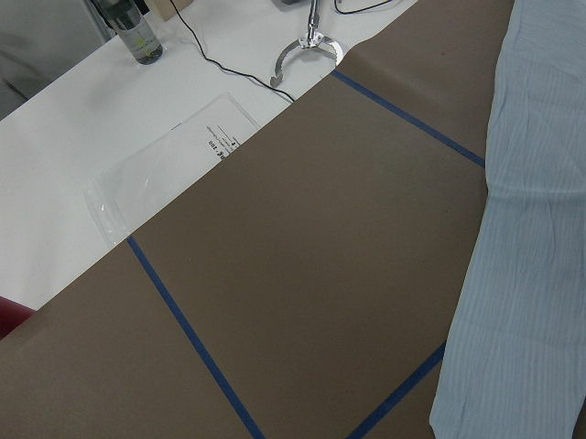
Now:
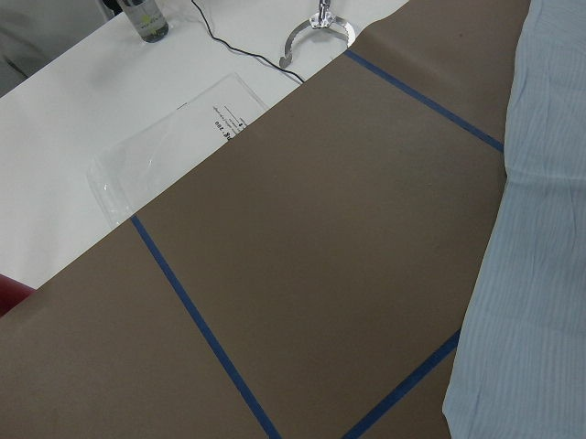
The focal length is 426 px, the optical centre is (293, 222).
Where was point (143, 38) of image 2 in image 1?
[138, 61]
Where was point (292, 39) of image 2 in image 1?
[282, 59]
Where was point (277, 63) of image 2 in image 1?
[268, 83]
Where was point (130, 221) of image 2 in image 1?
[126, 242]
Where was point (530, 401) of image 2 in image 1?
[514, 411]
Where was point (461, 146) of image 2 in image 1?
[445, 163]
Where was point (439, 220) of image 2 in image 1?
[424, 236]
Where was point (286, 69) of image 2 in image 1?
[276, 89]
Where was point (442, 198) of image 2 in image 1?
[427, 213]
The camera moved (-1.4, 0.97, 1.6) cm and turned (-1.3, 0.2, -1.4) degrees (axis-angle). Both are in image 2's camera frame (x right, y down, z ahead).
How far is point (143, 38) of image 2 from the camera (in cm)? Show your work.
In image 1: (138, 61)
Lens distortion: small
Without the rotation = (138, 61) rotated by (1.3, -0.2, 1.4) degrees = (139, 46)
Disparity in y = 46 - 38 = 8 px, too small to triangulate
Depth ≈ 98.0 cm
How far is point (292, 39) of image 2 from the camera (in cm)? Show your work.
In image 1: (282, 59)
Lens distortion: small
Without the rotation = (282, 59) rotated by (1.3, -0.2, 1.4) degrees = (285, 48)
Disparity in y = 48 - 39 = 9 px, too small to triangulate
Depth ≈ 82.8 cm
